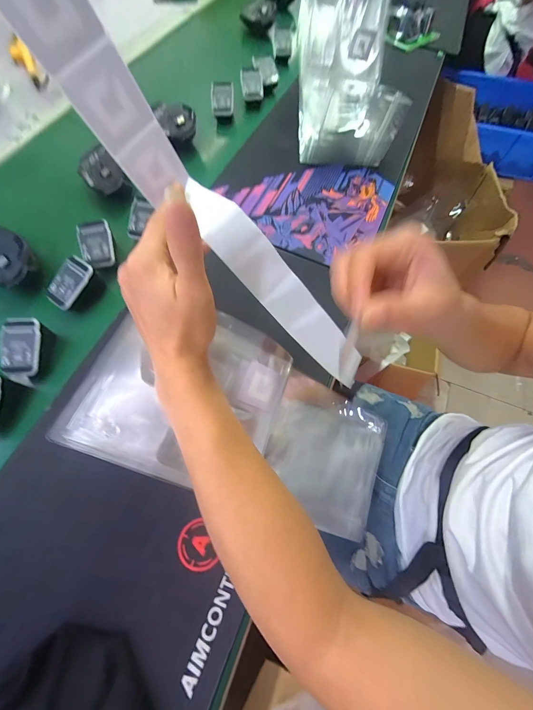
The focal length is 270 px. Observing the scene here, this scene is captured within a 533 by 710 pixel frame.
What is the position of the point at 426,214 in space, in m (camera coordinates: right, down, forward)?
(0.618, -0.535, 1.022)

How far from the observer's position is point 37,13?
14.8cm

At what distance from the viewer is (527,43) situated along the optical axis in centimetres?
104.9

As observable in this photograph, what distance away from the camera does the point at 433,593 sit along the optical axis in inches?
13.49

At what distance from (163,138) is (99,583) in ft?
1.523

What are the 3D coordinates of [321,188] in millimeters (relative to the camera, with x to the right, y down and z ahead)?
(101, -298, 488)

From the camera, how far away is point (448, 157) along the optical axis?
91.8 centimetres

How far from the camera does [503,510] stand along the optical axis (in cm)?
28.5

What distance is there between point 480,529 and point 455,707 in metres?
0.216

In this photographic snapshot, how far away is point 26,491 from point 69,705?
0.728 feet

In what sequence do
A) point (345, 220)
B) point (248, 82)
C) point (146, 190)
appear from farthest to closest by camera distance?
point (248, 82) → point (345, 220) → point (146, 190)

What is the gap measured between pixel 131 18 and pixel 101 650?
147.0 centimetres

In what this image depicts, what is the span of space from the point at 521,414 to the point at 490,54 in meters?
1.420

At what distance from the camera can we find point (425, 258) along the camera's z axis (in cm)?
19.3

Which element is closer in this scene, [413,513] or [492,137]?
[413,513]

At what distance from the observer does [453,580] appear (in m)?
0.314

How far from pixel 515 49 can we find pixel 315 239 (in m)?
1.467

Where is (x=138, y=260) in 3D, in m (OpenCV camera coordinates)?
(-0.089, -0.065, 0.191)

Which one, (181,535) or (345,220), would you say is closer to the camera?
(181,535)

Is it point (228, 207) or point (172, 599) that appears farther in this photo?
point (172, 599)

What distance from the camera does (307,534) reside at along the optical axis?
0.663 ft

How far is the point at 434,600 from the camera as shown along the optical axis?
0.344 metres

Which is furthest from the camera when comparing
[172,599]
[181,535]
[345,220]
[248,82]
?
[248,82]
